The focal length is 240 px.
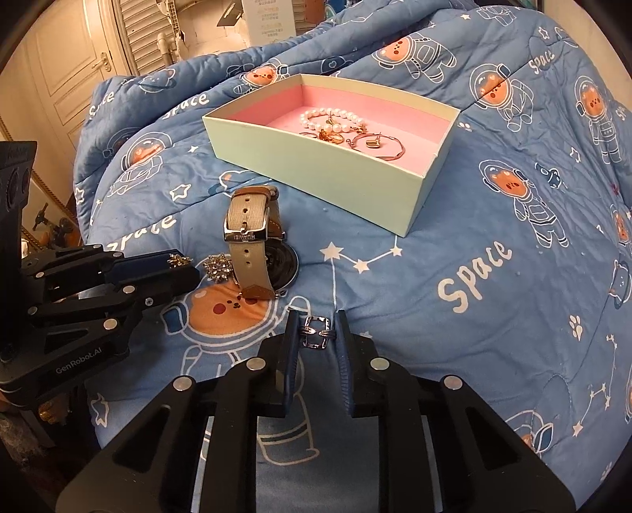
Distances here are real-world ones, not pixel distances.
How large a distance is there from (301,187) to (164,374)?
154 millimetres

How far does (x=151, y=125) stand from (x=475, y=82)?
438 mm

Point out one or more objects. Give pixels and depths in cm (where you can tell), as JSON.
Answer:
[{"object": "pale green box", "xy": [316, 173], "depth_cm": 15.5}, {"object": "pearl bracelet", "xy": [330, 120]}, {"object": "thin rose-gold bangle", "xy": [389, 148]}, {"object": "silver openwork ring", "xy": [316, 332]}, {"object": "watch", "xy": [257, 245], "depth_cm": 10.1}]

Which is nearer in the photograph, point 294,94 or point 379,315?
point 379,315

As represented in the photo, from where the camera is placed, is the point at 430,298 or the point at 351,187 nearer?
the point at 430,298

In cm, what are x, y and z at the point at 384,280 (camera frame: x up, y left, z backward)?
(-1.5, -3.9, -13.3)

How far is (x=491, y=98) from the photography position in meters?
0.208

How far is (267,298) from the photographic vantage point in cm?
12.8

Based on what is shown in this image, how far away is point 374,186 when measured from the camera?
134mm

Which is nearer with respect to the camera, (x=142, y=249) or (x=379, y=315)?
(x=379, y=315)

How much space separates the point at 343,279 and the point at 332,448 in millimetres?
90

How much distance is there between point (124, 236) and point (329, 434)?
0.687 feet

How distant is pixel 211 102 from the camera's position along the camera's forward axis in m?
0.264

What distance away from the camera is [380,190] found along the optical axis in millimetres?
133

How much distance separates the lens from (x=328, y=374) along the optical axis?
0.105 m

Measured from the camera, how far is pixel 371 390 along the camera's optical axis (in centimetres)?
7.0

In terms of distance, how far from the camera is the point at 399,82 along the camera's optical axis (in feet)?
0.845

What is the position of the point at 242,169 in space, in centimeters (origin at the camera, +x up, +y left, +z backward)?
(7.7, 6.6, -20.3)
